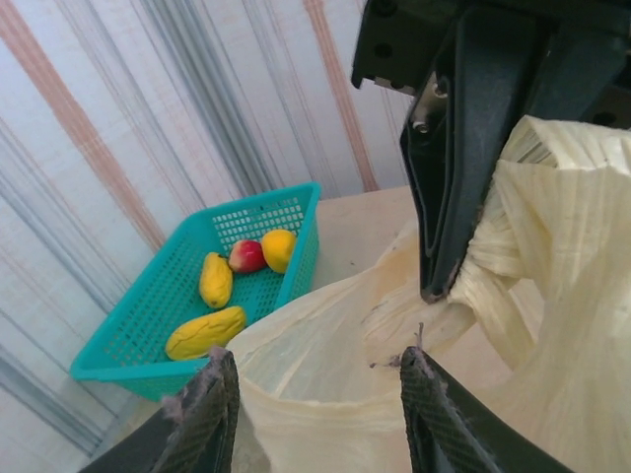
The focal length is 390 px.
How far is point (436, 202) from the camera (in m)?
0.132
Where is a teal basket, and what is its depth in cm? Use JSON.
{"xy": [123, 355], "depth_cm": 48.7}
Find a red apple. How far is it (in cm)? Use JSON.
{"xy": [246, 258], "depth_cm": 63.1}
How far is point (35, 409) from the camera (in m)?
0.434
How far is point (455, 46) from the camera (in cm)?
10.9
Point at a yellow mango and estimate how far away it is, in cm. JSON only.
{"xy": [191, 340], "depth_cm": 50.6}
